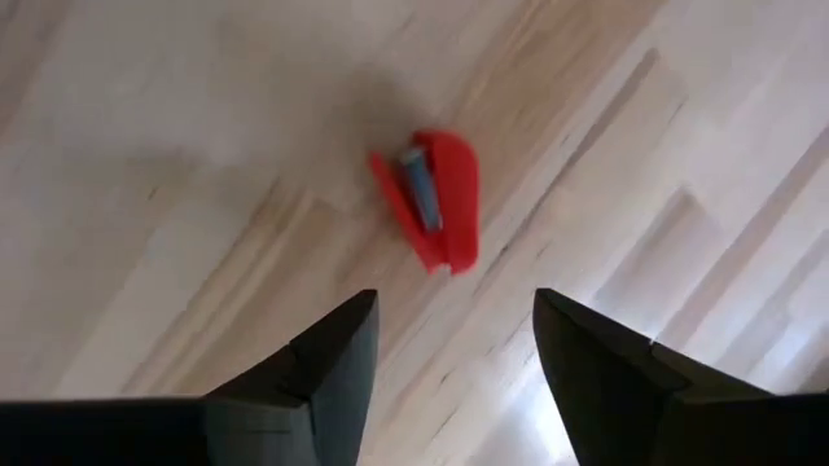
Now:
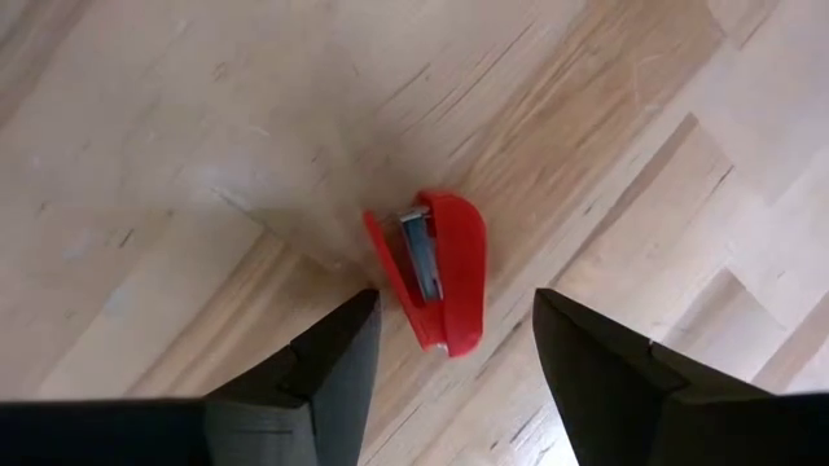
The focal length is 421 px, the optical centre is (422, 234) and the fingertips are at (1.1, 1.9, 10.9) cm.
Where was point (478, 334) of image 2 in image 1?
[475, 255]
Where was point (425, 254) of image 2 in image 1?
[426, 188]
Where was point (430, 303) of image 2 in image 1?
[432, 231]
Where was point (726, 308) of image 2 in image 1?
[681, 222]
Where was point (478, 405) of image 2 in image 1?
[477, 316]
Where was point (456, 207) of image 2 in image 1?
[453, 149]
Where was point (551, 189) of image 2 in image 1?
[532, 122]
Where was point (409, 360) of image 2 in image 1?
[416, 282]
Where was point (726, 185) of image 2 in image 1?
[681, 116]
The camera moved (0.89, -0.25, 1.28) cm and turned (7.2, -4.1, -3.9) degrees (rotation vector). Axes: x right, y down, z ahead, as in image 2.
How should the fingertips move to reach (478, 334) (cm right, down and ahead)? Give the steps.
In image 1: (475, 255)
Lens distortion: small
Without the rotation = (475, 255) rotated by (-7.2, 4.1, 3.9) degrees = (504, 314)
Parallax in x = 504 - 478 = 26 px
Pixels from centre = 504 - 422 = 82 px
Depth = (focal length * move right - pixels from centre * move ahead) / parallax = (421 * 0.89 - 82 * 1.28) / 26 = (374.69 - 104.96) / 26 = 269.73 / 26 = 10.4 cm
Right of the camera = (x - centre x) * depth / focal length = (478 - 422) * 10.4 / 421 = 1.4 cm
Down from the camera = (y - centre y) * depth / focal length = (334 - 234) * 10.4 / 421 = 2.5 cm
From the fingertips = (right, down, depth) - fingertips = (1.4, 2.5, 10.4) - (1.1, 1.9, 10.9) = (0.3, 0.6, -0.5) cm
Between the fingers? yes
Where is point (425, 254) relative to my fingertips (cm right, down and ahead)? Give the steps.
In image 1: (426, 188)
Lens distortion: small
Without the rotation = (426, 188) rotated by (-7.2, 4.1, 3.9) degrees = (457, 242)
Parallax in x = 457 - 425 = 32 px
Pixels from centre = 457 - 422 = 35 px
Depth = (focal length * move right - pixels from centre * move ahead) / parallax = (421 * 0.89 - 35 * 1.28) / 32 = (374.69 - 44.8) / 32 = 329.89 / 32 = 10.3 cm
Right of the camera = (x - centre x) * depth / focal length = (425 - 422) * 10.3 / 421 = 0.1 cm
Down from the camera = (y - centre y) * depth / focal length = (254 - 234) * 10.3 / 421 = 0.5 cm
From the fingertips = (right, down, depth) - fingertips = (0.1, 0.5, 10.3) - (1.1, 1.9, 10.9) = (-1.0, -1.4, -0.6) cm
Between the fingers? maybe
